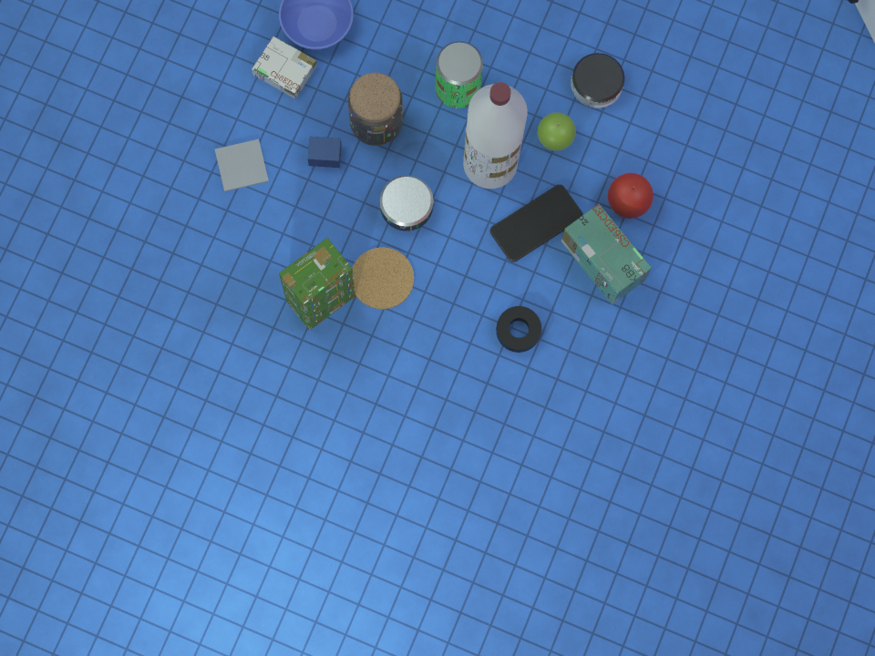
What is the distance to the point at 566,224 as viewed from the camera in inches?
109.02

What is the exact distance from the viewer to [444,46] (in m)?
2.73

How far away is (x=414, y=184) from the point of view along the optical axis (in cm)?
275.2

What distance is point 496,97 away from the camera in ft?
8.19

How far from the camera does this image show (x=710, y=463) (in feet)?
8.83

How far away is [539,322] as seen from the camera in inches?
107.05

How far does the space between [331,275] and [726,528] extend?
0.72 m

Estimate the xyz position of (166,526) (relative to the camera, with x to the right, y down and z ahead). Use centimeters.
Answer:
(-41.5, 30.3, 265.2)

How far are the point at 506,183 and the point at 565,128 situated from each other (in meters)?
0.13

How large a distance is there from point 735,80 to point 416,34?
1.730ft

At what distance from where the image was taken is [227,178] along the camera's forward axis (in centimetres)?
278.1

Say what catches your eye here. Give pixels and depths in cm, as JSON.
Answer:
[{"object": "jar", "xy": [375, 108], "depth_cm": 269.5}]

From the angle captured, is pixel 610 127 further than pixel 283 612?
Yes

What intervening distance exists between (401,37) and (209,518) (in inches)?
33.26

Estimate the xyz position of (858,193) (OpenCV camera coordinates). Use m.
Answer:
(0.679, -0.217, 2.799)

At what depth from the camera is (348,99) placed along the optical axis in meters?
2.72

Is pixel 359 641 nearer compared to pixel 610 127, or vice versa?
pixel 359 641
